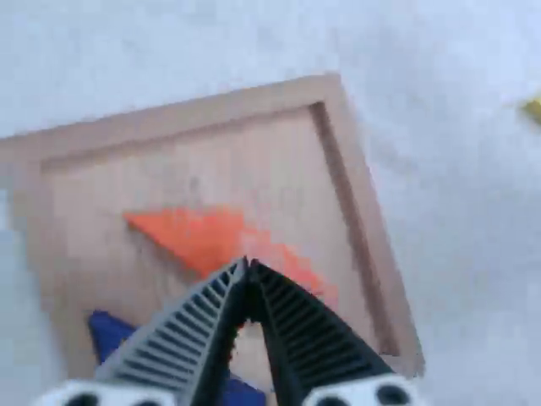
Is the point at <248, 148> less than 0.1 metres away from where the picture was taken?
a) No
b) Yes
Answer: a
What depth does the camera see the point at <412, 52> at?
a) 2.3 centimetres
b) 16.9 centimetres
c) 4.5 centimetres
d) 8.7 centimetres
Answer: b
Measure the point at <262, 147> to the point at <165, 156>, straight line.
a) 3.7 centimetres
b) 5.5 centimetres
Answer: a
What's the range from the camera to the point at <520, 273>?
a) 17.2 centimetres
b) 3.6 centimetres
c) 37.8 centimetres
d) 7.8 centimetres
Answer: a
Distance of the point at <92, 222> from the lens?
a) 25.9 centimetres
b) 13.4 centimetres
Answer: b
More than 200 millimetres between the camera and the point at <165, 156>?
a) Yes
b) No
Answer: b
